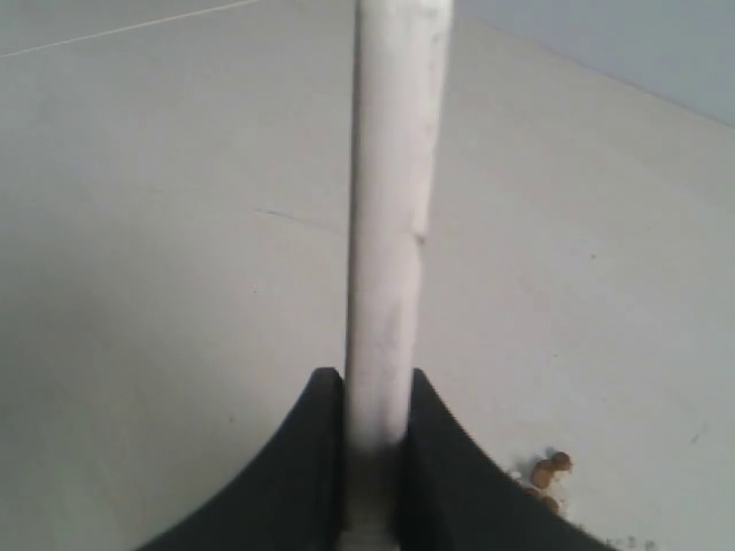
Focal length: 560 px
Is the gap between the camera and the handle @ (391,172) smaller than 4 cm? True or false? False
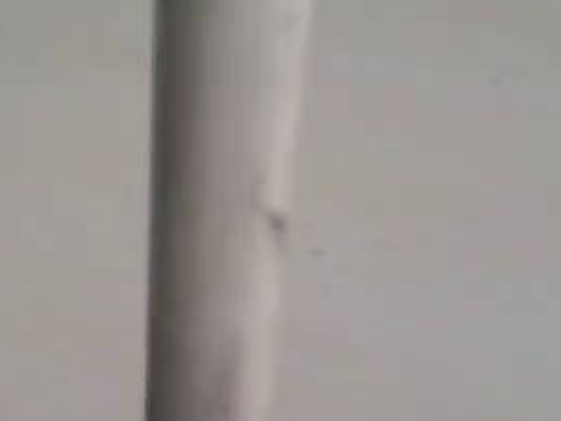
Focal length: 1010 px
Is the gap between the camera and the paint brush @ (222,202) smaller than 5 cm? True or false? False
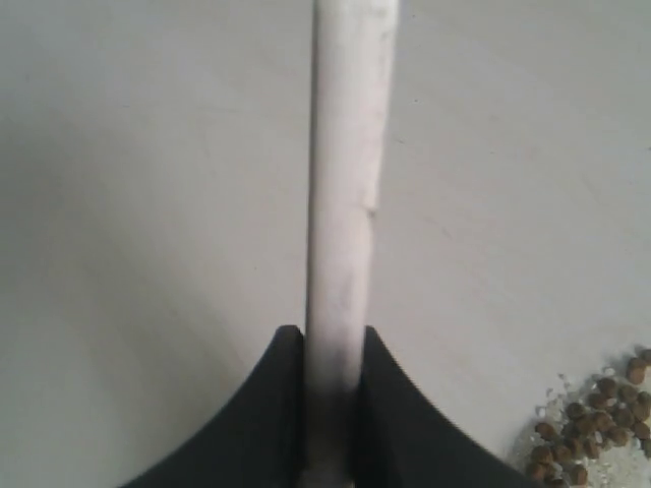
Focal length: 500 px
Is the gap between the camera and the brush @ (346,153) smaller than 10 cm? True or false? True
